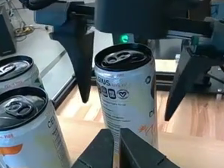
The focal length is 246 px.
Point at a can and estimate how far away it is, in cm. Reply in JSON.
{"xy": [126, 97], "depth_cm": 22.4}
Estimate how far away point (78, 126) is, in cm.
39.8
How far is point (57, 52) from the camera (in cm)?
327.9
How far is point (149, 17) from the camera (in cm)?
14.7
